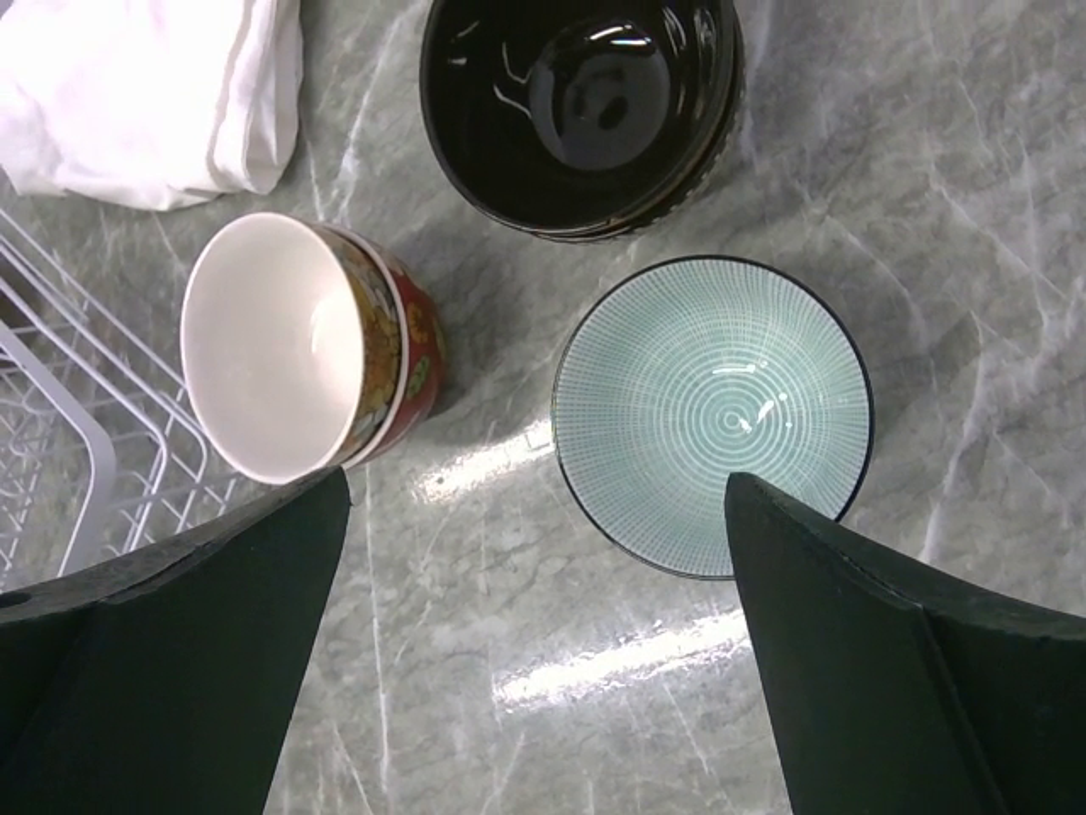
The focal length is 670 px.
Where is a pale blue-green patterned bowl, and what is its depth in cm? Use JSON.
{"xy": [710, 369], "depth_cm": 27.2}
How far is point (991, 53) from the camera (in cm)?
24.0
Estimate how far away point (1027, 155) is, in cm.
23.6
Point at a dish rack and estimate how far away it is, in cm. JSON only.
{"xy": [111, 467], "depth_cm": 29.6}
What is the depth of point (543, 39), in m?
0.256
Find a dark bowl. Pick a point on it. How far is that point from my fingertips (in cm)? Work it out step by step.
Where the fingertips would meet: at (531, 487), depth ≈ 14.9 cm
Dark bowl: at (579, 114), depth ≈ 26.6 cm
Ahead = object depth − fingertip depth = 26.6 − 14.9 = 11.7 cm
Right of the fingertips ≈ 1.5 cm
Down from the fingertips ≈ -13.4 cm
Straight-line distance = √(ahead² + right² + down²) = √(11.7² + 1.5² + (-13.4)²) = 17.9 cm
